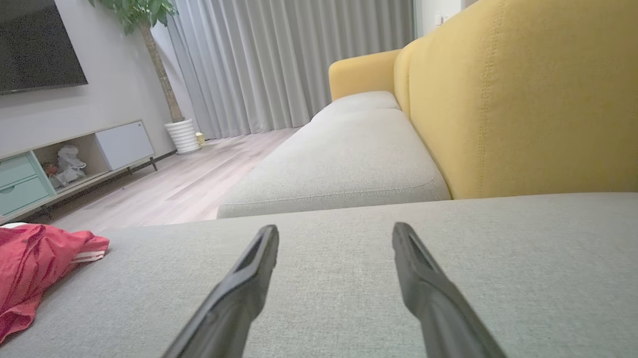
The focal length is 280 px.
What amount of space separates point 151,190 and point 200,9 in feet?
8.576

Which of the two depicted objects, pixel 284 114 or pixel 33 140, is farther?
pixel 284 114

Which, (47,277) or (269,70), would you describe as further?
(269,70)

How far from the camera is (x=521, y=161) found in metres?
0.473

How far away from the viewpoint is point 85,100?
8.663ft

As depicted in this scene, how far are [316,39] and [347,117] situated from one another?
8.526 feet

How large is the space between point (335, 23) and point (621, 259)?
3742mm

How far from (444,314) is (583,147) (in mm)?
556

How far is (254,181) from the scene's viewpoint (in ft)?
2.412

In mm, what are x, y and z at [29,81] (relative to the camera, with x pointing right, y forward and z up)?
(-2129, 2150, 718)

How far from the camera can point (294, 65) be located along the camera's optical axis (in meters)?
3.692

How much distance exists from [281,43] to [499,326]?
3.915m

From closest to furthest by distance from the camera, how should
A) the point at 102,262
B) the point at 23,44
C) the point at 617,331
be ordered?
the point at 617,331 → the point at 102,262 → the point at 23,44

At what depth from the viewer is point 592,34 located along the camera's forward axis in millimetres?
396

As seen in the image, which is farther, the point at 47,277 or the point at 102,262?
the point at 102,262

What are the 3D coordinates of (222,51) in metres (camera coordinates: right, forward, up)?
(-1.226, 3.828, 1.606)

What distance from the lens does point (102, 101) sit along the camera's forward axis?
9.206ft

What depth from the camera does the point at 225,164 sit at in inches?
101.89

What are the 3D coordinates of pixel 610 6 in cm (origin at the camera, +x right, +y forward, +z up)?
(41.0, 38.5, 24.7)

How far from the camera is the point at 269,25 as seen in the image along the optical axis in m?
3.611

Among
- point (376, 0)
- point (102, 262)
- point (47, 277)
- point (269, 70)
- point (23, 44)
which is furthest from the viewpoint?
point (269, 70)

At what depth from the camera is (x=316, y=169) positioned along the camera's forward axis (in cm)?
71.3

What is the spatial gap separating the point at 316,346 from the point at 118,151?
286.4 cm
